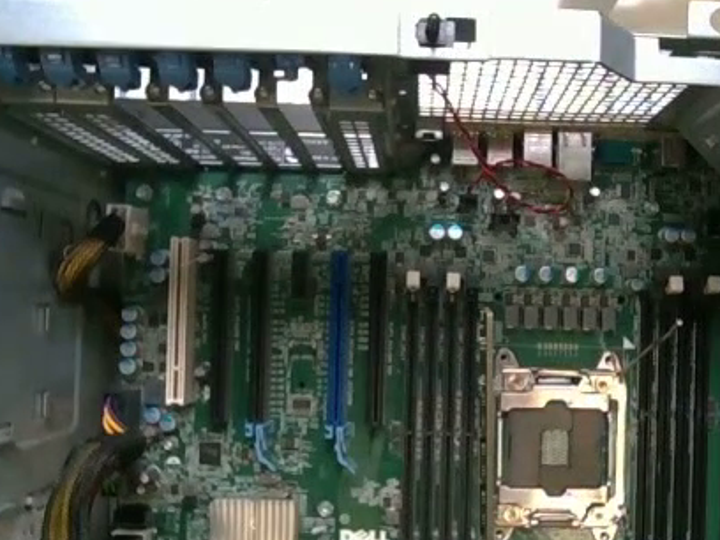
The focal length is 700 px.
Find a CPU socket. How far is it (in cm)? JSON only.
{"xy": [563, 419], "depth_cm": 37.2}
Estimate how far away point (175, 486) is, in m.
0.37
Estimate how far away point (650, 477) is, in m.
0.37
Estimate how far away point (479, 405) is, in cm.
37.1
